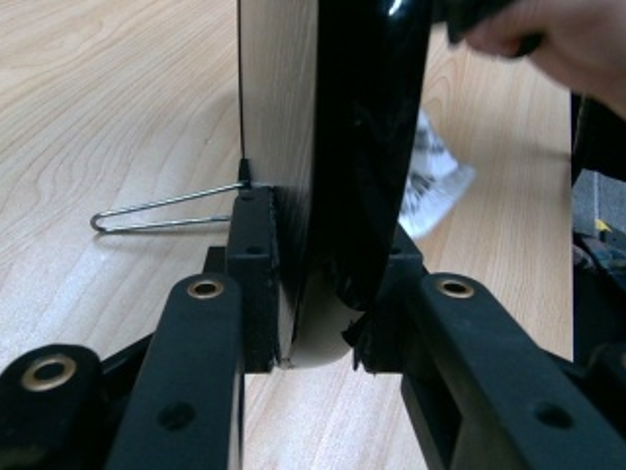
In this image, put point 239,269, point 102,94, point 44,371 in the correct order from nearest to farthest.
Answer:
point 44,371
point 239,269
point 102,94

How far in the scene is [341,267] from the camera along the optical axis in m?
0.073

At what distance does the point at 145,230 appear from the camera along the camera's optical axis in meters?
0.200

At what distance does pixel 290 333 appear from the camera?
3.33 inches

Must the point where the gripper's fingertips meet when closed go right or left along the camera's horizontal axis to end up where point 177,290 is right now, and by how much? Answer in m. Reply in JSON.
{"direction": "left", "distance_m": 0.020}

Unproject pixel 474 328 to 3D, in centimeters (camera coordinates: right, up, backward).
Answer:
(2.5, -1.5, -6.9)

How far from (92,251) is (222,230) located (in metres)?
0.062

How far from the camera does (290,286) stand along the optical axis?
0.277ft

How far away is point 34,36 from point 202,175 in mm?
150

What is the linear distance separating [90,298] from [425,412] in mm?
149

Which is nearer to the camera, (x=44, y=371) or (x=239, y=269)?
(x=44, y=371)

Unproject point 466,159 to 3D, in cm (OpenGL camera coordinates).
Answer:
(11.0, 5.4, -31.6)

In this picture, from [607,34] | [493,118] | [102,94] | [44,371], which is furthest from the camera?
[493,118]

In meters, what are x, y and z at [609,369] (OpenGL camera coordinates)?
(0.042, -0.019, -0.065)

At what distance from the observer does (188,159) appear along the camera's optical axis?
9.21 inches

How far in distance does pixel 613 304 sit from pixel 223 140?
0.985ft

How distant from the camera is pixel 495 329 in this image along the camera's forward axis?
69 millimetres

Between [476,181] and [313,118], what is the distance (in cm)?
26.8

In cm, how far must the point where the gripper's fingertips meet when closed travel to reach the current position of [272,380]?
9.8

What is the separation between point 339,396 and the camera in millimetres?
184

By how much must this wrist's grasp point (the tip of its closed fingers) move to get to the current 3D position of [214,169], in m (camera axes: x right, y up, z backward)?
(-0.051, 0.032, -0.128)

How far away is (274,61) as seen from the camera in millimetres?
95

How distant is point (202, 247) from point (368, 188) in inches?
6.03

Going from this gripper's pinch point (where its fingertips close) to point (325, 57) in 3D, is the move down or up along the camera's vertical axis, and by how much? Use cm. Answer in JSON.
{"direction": "up", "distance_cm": 1.9}

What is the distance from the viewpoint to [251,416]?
0.167 meters

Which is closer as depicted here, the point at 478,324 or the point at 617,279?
the point at 478,324

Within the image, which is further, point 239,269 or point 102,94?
point 102,94
